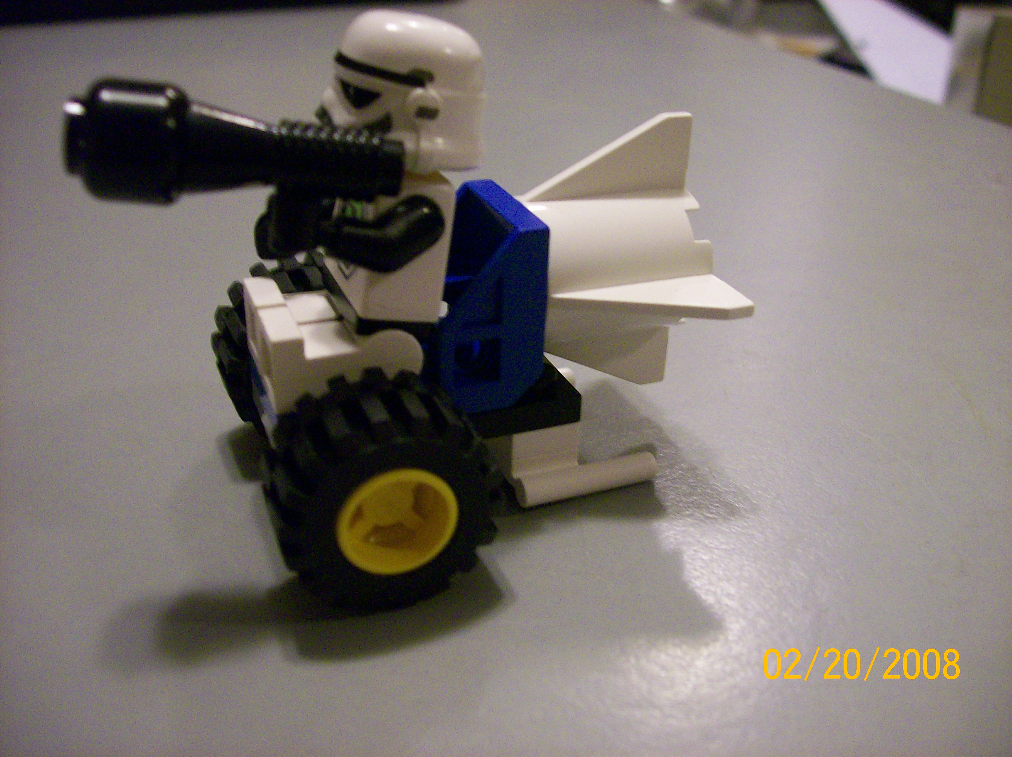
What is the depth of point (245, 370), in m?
0.122
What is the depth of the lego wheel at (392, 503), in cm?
10.2
